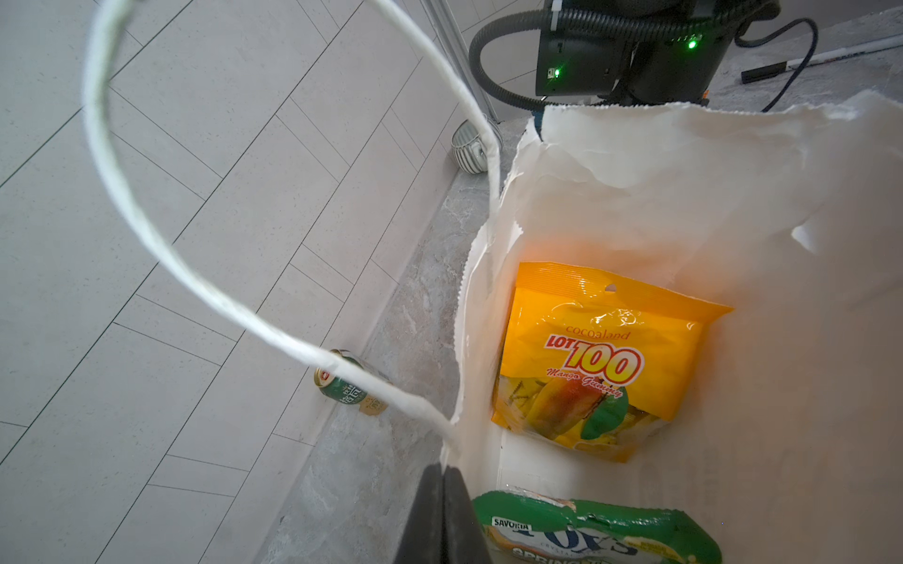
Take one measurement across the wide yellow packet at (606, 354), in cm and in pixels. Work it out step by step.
Actual size ~ 12.3 cm
Edge pixels: (579, 449), (628, 278)
Size in the image = sqrt((628 - 579)**2 + (449 - 278)**2) = 178 px
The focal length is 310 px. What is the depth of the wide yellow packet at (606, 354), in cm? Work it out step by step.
Depth = focal length * actual size / size in the image = 310 * 12.3 / 178 = 21.4 cm
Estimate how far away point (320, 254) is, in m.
0.554
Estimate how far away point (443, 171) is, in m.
0.741
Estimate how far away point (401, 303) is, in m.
0.616
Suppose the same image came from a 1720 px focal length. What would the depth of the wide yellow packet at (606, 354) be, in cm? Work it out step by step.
Depth = focal length * actual size / size in the image = 1720 * 12.3 / 178 = 118.9 cm
